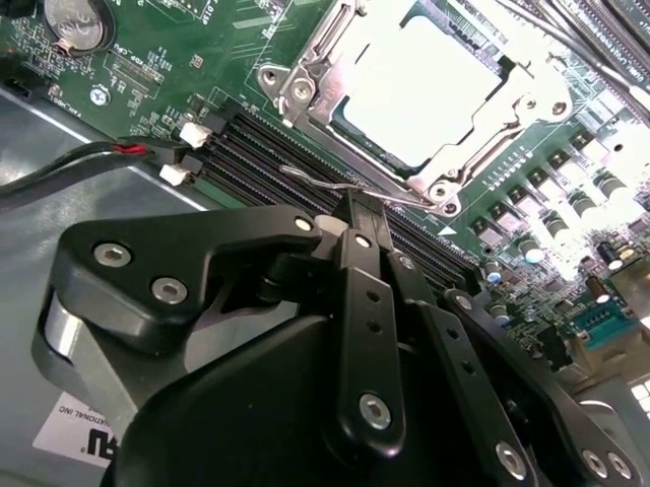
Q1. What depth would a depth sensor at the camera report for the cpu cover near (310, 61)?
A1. 14.1 centimeters

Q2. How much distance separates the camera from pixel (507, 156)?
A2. 16.2 centimeters

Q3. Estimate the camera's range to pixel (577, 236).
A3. 18.1 centimeters

